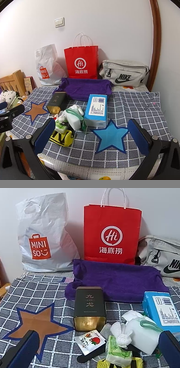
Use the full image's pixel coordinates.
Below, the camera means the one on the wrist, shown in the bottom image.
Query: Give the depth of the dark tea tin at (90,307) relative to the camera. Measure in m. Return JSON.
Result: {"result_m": 0.355}
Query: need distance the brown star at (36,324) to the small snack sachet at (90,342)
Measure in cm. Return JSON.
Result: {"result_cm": 16.3}
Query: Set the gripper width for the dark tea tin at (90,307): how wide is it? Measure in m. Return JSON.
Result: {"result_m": 0.078}
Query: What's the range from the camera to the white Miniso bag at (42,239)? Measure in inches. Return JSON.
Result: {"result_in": 18.1}
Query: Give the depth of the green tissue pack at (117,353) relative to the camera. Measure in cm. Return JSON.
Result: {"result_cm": 27.2}
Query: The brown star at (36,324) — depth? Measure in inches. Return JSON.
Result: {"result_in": 14.5}
